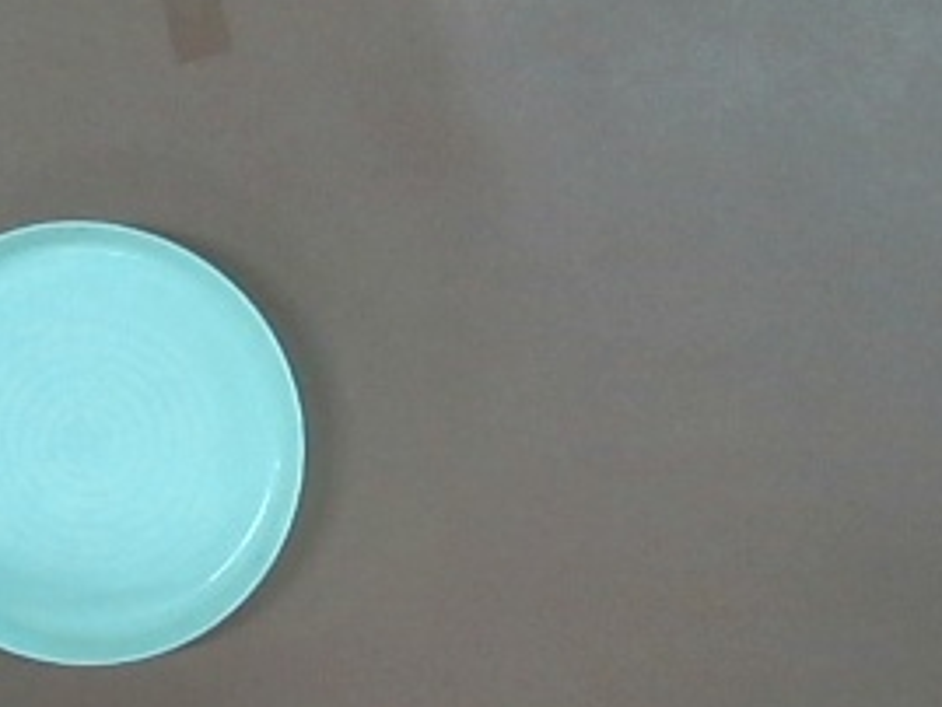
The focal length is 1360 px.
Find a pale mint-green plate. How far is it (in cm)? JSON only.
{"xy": [89, 449], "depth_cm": 57.3}
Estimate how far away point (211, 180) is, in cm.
55.9
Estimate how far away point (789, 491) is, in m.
0.563
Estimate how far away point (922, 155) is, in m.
0.544
